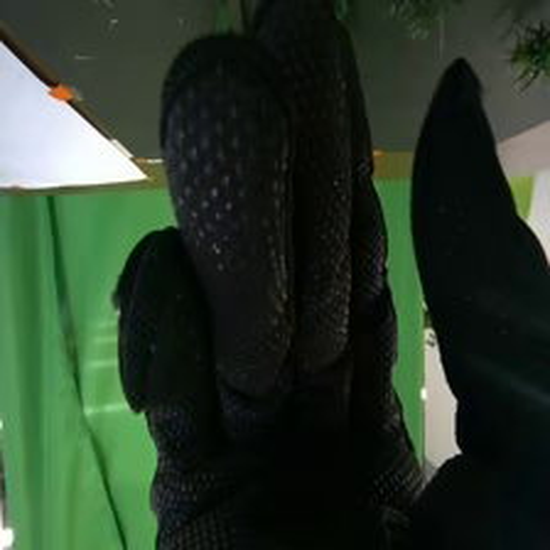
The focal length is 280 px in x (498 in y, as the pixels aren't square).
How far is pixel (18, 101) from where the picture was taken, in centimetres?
It's 18.2 centimetres away.
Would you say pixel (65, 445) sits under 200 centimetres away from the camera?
yes
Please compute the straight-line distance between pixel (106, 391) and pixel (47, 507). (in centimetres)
Somewhere around 38.1 centimetres.
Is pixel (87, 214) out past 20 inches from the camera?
yes
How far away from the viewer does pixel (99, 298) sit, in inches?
I'd estimate 48.4 inches.
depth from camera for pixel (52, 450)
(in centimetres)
Its depth is about 121.5 centimetres.
